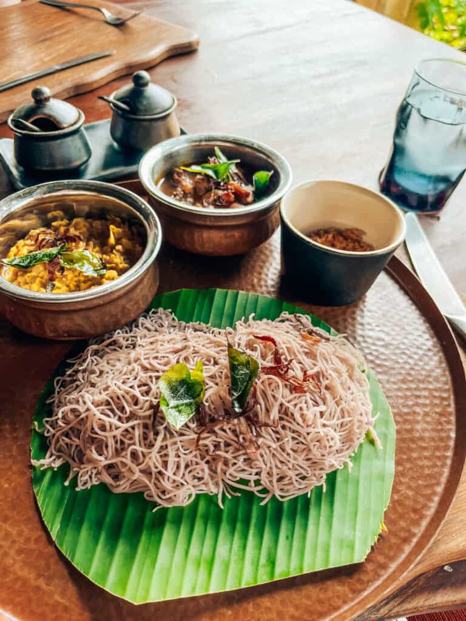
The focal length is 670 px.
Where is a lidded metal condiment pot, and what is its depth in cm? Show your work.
Position in the image: (49, 133)
Endpoints: (24, 104), (76, 167)
Size in the image = sqrt((76 - 24)**2 + (167 - 104)**2) = 82 px
Physical size ~ 6.9 cm
Distance from the camera = focal length * physical size / size in the image = 670 * 6.9 / 82 = 56.4 cm
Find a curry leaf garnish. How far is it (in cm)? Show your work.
Position in the image: (181, 392)
Endpoints: (173, 425), (198, 360)
Size in the image = sqrt((198 - 173)**2 + (425 - 360)**2) = 70 px
Physical size ~ 4.4 cm
Distance from the camera = focal length * physical size / size in the image = 670 * 4.4 / 70 = 42.1 cm
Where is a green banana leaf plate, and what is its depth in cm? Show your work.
Position in the image: (207, 527)
Endpoints: (53, 535), (394, 468)
Size in the image = sqrt((394 - 53)**2 + (535 - 468)**2) = 348 px
Physical size ~ 21.0 cm
Distance from the camera = focal length * physical size / size in the image = 670 * 21.0 / 348 = 40.4 cm
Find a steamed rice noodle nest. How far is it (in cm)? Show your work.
Position in the image: (216, 435)
Endpoints: (45, 420), (368, 400)
Size in the image = sqrt((368 - 45)**2 + (420 - 400)**2) = 324 px
Physical size ~ 21.5 cm
Distance from the camera = focal length * physical size / size in the image = 670 * 21.5 / 324 = 44.5 cm
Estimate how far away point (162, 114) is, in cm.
59.1
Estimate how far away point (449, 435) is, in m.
0.451
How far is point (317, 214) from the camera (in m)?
0.535
